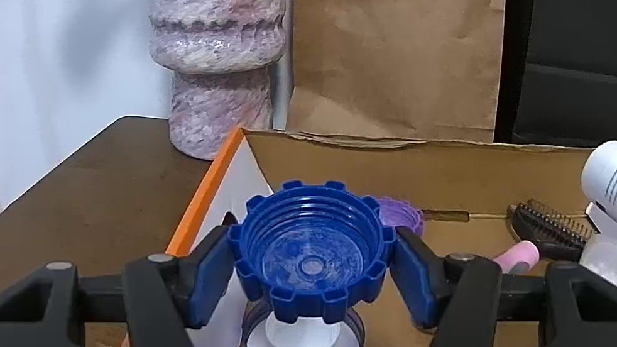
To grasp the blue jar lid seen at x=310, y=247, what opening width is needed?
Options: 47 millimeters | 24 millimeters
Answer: 47 millimeters
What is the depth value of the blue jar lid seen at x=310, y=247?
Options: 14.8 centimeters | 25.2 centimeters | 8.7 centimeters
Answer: 14.8 centimeters
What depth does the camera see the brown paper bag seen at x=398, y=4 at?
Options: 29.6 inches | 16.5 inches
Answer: 16.5 inches
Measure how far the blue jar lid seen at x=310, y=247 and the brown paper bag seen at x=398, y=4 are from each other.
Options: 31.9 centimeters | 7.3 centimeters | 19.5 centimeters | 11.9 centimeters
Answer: 31.9 centimeters
